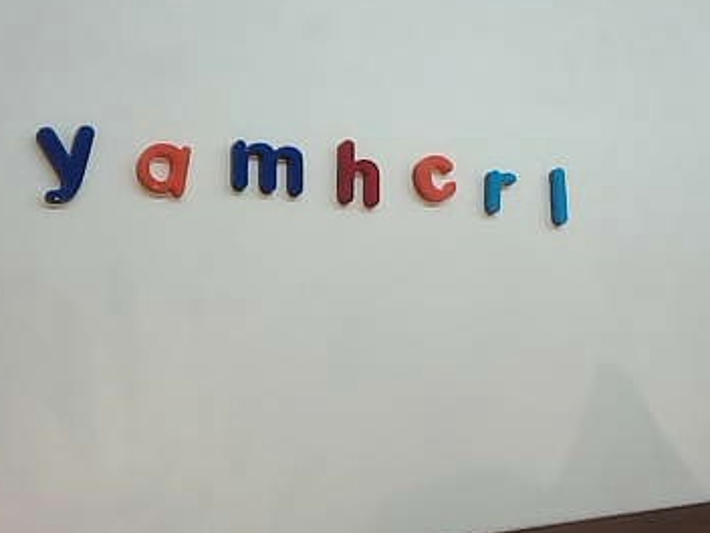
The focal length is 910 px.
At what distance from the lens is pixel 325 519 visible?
414 millimetres

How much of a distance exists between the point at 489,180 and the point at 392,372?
117mm

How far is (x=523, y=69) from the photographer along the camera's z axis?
0.51 meters

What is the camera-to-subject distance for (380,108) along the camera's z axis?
1.531ft

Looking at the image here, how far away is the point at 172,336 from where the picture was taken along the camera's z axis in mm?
406

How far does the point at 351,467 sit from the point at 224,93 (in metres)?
0.18

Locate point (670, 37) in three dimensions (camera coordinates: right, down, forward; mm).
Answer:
(196, -143, 555)

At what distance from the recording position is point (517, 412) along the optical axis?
0.46 meters

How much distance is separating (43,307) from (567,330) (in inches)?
10.17

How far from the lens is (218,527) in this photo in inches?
15.62

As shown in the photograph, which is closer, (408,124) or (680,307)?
(408,124)

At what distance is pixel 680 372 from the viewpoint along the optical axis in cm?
50.6

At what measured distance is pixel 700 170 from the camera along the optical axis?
542 mm

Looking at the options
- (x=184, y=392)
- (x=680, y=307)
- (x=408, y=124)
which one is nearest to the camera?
(x=184, y=392)

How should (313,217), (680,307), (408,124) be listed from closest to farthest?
(313,217) < (408,124) < (680,307)

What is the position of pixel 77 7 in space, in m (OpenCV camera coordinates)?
(-0.122, -0.115, 0.419)

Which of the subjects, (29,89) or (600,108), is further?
(600,108)

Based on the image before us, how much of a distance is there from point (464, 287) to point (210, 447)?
149 millimetres

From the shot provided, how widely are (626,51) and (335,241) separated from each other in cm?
22.9

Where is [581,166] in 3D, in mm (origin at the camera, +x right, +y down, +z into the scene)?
(128, -57, 508)

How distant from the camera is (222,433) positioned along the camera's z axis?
1.329 ft

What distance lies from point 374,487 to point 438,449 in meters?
0.04

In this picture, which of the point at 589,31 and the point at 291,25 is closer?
the point at 291,25
